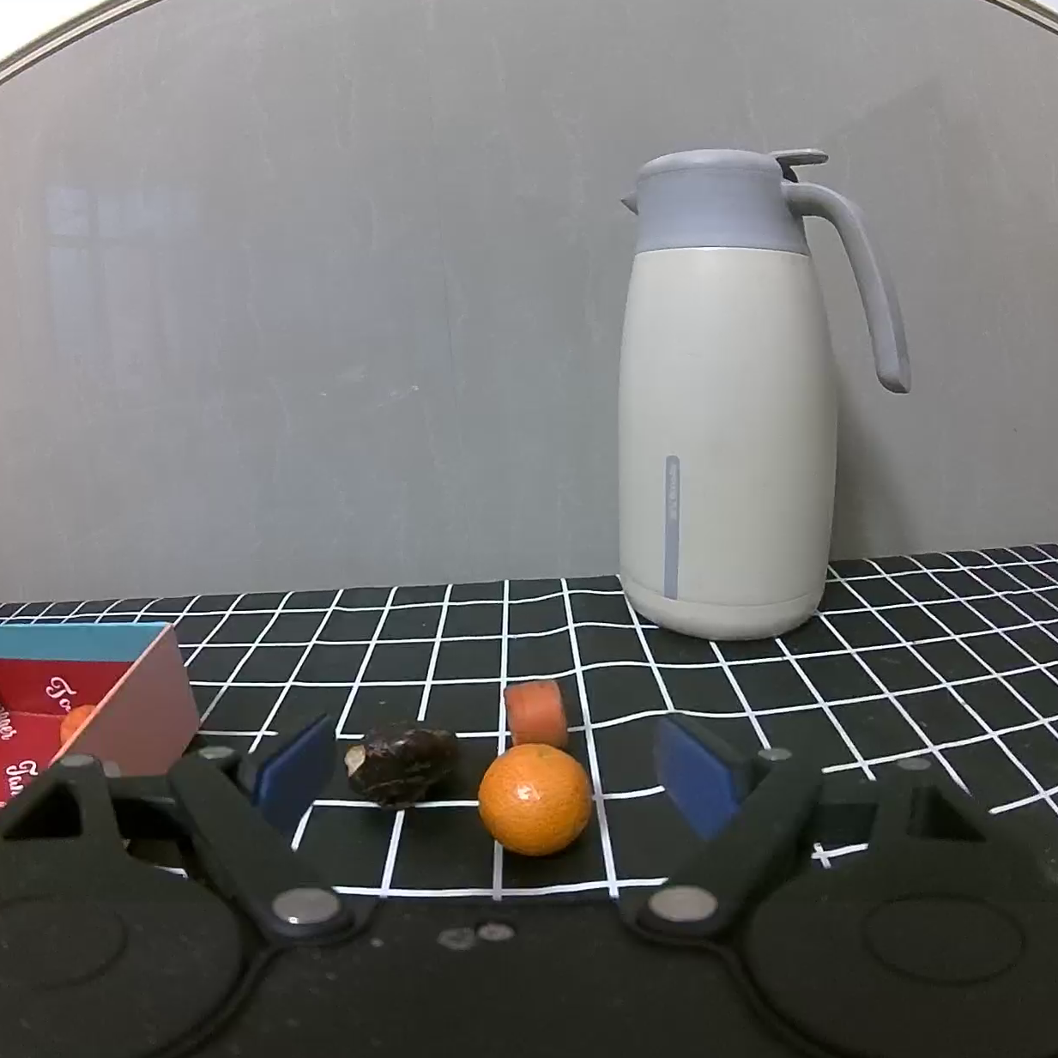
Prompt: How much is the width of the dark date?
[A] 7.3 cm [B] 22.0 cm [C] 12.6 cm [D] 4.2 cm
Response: D

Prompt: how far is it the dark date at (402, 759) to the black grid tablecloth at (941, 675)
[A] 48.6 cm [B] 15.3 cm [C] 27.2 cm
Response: C

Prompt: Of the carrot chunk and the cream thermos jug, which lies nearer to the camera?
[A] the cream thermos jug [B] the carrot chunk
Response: B

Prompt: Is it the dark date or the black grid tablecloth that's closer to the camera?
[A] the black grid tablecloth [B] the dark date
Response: B

